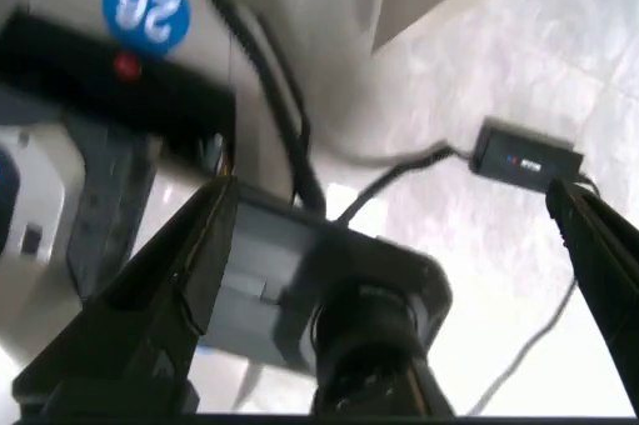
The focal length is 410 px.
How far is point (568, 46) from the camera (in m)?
0.78
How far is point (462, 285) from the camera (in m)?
0.90
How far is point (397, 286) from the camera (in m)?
0.35
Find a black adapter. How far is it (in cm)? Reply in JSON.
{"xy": [522, 158], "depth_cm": 77.5}
